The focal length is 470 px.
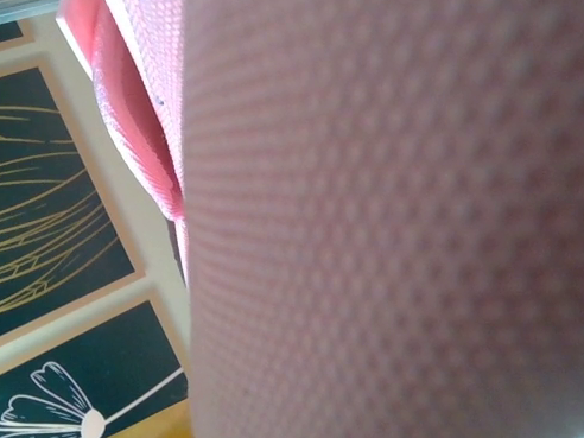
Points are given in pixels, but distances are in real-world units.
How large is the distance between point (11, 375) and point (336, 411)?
63.4 centimetres

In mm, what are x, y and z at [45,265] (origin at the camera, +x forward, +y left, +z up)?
(582, 319, -60)

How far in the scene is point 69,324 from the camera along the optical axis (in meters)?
0.58

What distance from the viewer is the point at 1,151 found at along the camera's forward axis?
0.58 meters

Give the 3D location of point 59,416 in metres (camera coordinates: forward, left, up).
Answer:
(0.566, 0.294, -0.250)

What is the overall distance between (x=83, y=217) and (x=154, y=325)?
175 mm

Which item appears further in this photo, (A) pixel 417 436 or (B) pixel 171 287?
(B) pixel 171 287

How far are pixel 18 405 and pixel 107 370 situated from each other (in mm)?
111

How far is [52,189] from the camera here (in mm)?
597

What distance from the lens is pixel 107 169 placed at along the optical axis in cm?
62.6

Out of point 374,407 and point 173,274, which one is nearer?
point 374,407

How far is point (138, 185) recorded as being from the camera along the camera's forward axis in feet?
2.09

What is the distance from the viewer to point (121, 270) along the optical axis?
2.029 feet

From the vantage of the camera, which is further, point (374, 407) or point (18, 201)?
point (18, 201)

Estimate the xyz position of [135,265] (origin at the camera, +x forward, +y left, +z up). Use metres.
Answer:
(0.626, 0.213, -0.063)

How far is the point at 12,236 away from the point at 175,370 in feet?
0.91

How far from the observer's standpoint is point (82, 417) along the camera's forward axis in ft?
1.89

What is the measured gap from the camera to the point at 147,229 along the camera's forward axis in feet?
2.09

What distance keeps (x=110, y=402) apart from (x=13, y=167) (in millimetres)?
332

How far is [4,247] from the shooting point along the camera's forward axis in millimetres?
564

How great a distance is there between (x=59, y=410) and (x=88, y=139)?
35.6 cm
